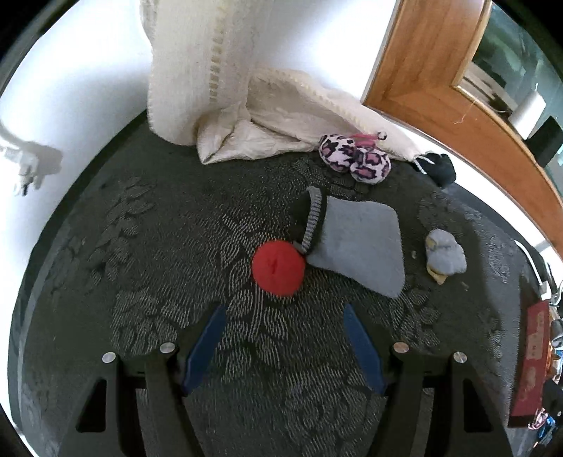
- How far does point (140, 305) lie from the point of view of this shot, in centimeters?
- 14.9 cm
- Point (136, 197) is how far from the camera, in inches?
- 7.7 in
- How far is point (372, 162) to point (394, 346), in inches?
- 7.5 in
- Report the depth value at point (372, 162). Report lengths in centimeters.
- 20.4 cm
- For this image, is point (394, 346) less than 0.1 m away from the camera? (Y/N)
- Y
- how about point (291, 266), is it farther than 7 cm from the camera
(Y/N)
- Y
